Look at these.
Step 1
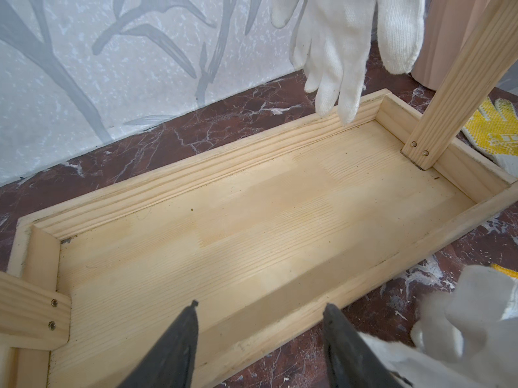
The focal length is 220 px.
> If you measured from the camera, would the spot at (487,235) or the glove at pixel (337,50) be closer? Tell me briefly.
The glove at pixel (337,50), by the look of it.
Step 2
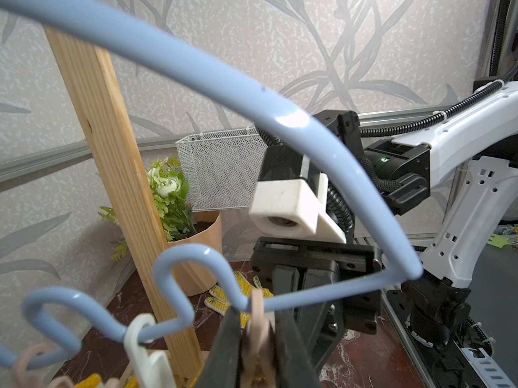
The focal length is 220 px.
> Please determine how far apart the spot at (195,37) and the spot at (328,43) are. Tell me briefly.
The distance is about 32.9 cm.
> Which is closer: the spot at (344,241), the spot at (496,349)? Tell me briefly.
Looks like the spot at (344,241).
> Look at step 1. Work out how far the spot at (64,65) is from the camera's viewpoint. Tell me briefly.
33.7 cm.
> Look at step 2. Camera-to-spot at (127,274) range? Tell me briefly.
Estimated at 68.5 cm.
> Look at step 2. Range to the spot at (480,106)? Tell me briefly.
26.5 cm from the camera.
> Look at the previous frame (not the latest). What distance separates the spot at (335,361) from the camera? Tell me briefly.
About 8.1 cm.
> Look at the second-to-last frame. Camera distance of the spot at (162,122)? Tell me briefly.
I'd say 44.7 cm.
